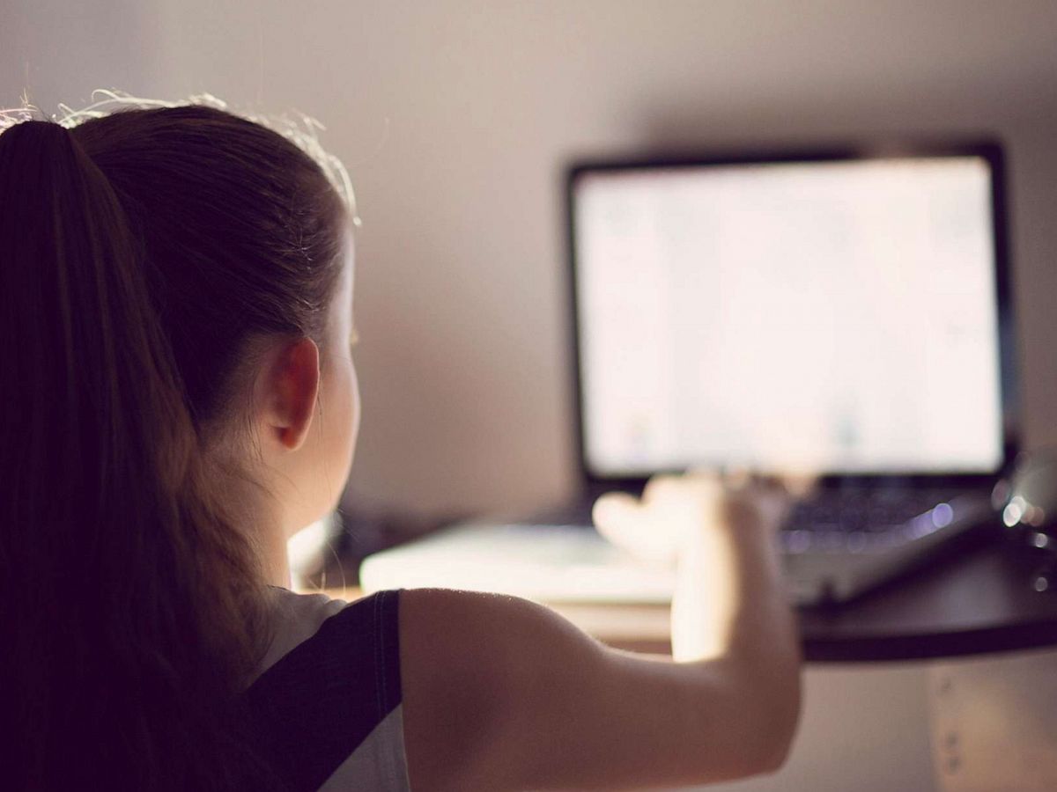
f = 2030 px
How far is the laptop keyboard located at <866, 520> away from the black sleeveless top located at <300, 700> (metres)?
Straight-line distance, the laptop keyboard located at <866, 520> to the black sleeveless top located at <300, 700>: 0.61 m.
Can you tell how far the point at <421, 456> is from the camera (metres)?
Along the camera's viewing axis, the point at <421, 456> is 1.81 m out.
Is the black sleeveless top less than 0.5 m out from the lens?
No
